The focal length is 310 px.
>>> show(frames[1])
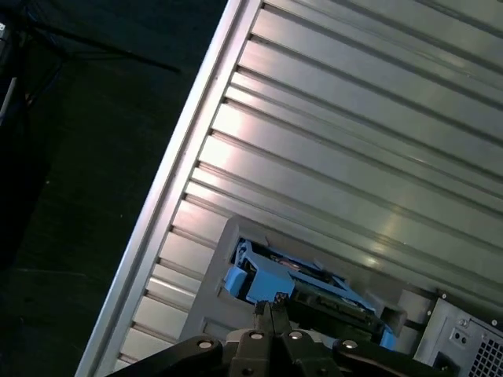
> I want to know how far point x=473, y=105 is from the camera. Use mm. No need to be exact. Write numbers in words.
three hundred sixty-two millimetres
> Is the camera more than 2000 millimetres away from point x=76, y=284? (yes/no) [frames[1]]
no
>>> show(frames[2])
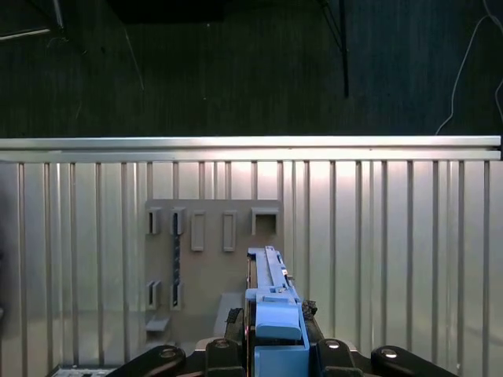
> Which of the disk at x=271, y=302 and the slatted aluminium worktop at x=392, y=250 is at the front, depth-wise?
the disk
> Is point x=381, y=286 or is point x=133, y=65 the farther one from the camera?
point x=133, y=65
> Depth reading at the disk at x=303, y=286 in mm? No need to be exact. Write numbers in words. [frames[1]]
two hundred fourteen millimetres
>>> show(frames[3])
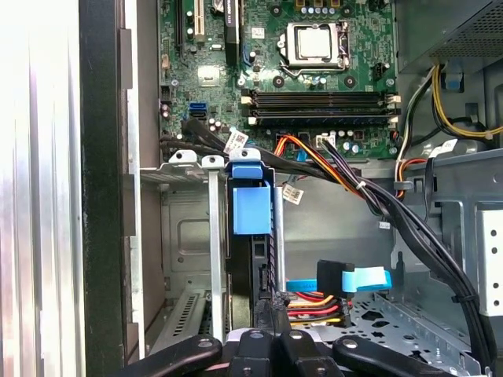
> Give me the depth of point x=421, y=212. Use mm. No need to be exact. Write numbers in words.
two hundred sixty-nine millimetres
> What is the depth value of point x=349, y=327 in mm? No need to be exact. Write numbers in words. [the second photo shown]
four hundred seventy-seven millimetres
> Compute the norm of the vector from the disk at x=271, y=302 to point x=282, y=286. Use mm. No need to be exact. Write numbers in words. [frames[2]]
twenty-eight millimetres
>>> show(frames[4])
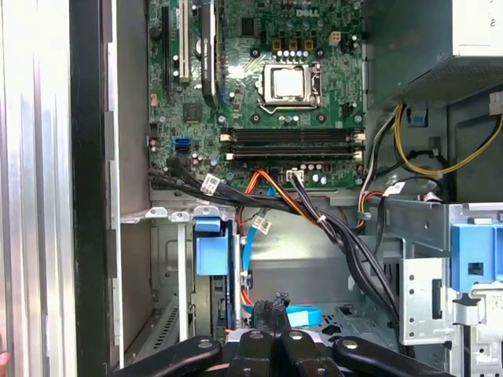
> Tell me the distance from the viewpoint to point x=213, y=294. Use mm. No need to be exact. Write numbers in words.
two hundred twenty-one millimetres
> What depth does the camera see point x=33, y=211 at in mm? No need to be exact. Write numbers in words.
three hundred sixty-three millimetres
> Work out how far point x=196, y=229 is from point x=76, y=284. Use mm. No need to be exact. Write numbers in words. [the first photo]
one thousand thirty-six millimetres
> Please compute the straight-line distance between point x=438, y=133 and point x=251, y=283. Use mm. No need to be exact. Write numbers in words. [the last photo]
two hundred eighty-nine millimetres
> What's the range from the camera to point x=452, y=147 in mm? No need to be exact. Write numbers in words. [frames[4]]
three hundred sixty-seven millimetres
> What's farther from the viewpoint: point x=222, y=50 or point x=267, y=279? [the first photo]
point x=222, y=50
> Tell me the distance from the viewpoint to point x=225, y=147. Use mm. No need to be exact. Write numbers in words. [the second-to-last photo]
two hundred fifty millimetres
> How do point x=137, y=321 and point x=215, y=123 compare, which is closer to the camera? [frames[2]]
point x=137, y=321
